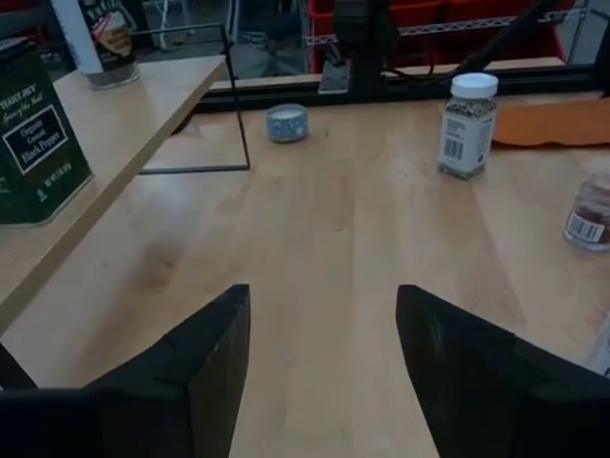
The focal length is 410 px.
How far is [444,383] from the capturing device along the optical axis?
0.270ft

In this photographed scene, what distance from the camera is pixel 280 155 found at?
0.58 m

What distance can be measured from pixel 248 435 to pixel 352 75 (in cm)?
58.4

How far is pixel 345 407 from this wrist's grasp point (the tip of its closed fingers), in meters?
0.19

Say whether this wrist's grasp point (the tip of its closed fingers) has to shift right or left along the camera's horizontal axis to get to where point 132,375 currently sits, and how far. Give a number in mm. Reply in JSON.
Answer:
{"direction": "left", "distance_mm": 31}

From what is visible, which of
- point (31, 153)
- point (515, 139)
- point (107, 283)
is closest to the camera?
point (31, 153)

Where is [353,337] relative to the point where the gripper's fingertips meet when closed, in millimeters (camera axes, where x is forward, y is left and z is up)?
(210, -32, -64)

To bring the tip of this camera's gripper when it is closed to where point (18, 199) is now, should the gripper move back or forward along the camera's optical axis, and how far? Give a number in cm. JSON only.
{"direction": "forward", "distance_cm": 9.4}

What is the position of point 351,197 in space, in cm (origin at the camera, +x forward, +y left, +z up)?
(47.8, -5.3, 3.6)

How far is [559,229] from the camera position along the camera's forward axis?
40.2cm

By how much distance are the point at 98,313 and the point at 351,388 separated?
234 millimetres

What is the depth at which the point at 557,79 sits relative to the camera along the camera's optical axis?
2.234 feet

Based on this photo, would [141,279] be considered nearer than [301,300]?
No

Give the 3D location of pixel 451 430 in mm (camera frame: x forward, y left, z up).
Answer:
(80, -28, -39)

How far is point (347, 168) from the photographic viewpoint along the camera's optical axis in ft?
1.75

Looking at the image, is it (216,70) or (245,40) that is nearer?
(216,70)

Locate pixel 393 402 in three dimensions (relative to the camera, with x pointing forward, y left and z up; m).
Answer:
(0.275, -0.059, -0.116)

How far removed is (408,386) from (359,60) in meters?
0.54

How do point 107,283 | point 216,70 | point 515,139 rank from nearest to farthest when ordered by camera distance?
1. point 107,283
2. point 216,70
3. point 515,139

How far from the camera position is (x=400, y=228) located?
0.42 m

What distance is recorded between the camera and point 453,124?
46.6 centimetres

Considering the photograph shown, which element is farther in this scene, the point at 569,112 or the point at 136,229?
the point at 569,112

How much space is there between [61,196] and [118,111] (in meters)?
0.15

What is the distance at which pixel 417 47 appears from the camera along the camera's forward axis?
2051mm

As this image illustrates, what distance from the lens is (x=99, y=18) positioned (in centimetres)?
37.3

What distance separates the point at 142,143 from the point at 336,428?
0.775 ft

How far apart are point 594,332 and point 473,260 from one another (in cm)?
10.4
